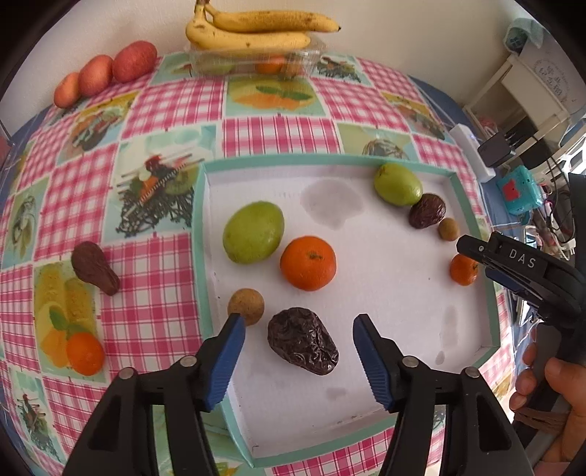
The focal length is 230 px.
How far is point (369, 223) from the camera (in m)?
0.200
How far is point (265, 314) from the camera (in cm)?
16.1
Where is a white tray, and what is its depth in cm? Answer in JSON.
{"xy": [403, 330], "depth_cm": 18.0}
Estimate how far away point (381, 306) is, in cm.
18.1
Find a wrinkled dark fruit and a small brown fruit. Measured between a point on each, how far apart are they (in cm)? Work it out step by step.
Wrinkled dark fruit: pixel (302, 341), depth ≈ 13.1 cm
Small brown fruit: pixel (246, 307), depth ≈ 13.9 cm
Gap in the image plane ≈ 4.1 cm
Depth gap = 13.9 - 13.1 = 0.8 cm
Straight-line distance = √(gap in the image plane² + depth gap²) = √(4.1² + 0.8²) = 4.2 cm
